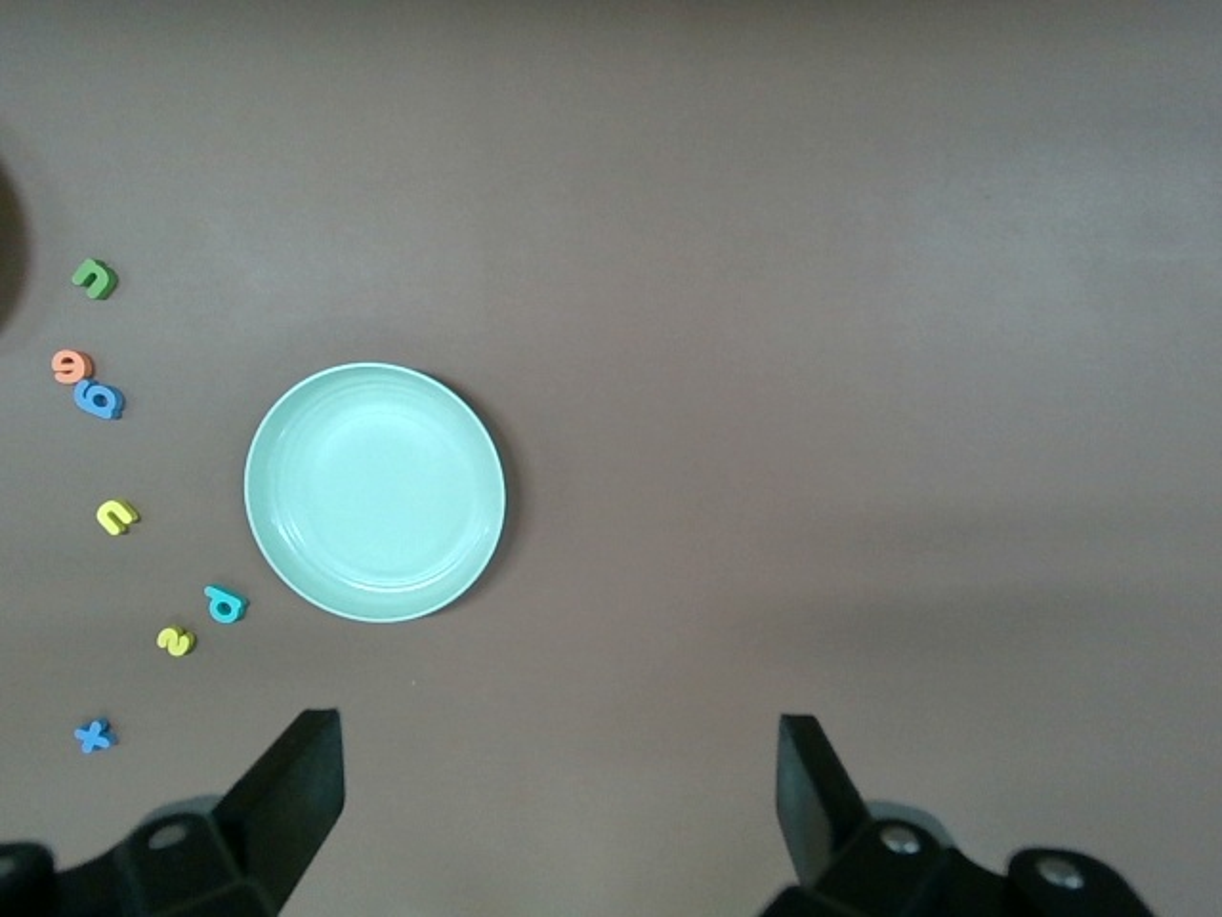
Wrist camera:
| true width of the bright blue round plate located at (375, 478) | 19.8 centimeters |
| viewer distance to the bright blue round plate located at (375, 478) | 57.4 centimeters |
